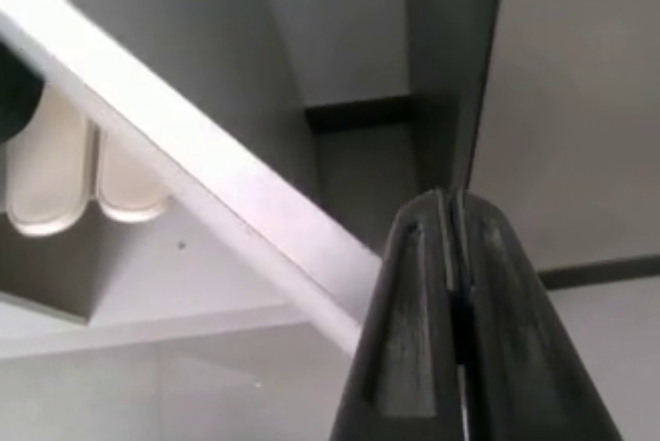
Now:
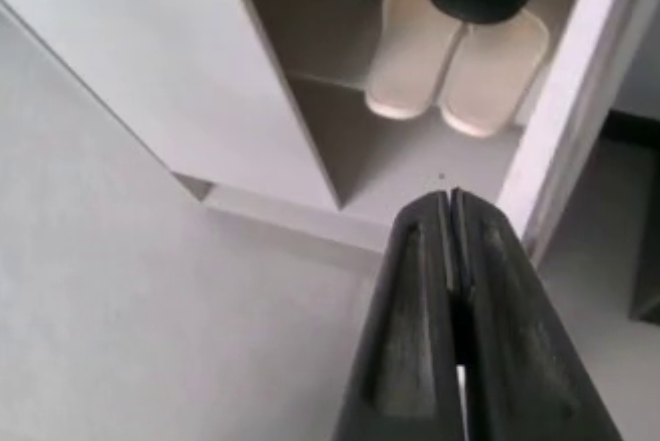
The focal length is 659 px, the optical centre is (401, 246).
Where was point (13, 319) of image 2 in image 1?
out of view
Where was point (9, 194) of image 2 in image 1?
out of view
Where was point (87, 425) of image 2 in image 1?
out of view
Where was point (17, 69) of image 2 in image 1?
out of view
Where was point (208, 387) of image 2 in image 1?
out of view
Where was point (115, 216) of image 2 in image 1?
out of view
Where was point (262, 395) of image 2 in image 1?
out of view
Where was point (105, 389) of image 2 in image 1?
out of view
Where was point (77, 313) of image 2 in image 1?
out of view
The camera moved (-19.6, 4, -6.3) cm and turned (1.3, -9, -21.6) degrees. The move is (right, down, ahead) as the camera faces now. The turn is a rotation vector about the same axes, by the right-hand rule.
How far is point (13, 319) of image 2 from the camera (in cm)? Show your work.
Same point in image 1: out of view, so can't triangulate
Estimated depth: about 116.4 cm
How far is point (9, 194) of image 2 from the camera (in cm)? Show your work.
Same point in image 1: out of view, so can't triangulate
Estimated depth: about 121.7 cm
